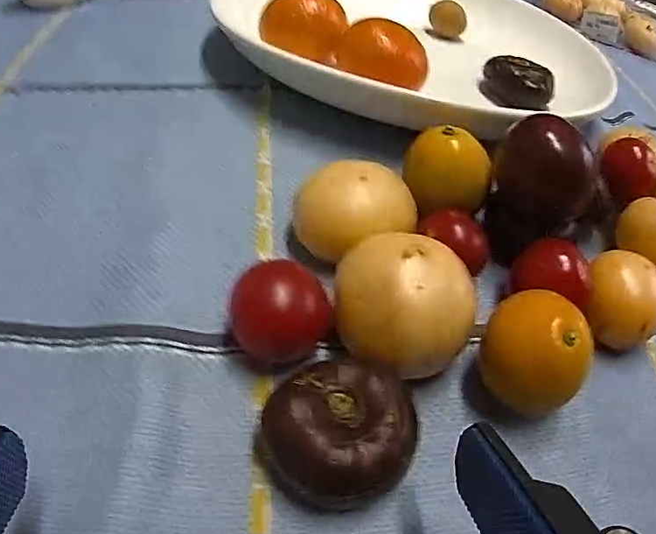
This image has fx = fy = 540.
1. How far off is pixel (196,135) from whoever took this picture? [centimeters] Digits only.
24.3
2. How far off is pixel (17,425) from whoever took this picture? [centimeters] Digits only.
13.5
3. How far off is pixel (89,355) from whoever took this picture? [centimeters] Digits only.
15.6
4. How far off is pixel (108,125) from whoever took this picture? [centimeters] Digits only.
24.3
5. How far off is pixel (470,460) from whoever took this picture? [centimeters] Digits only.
11.0
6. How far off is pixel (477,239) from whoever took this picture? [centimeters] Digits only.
18.5
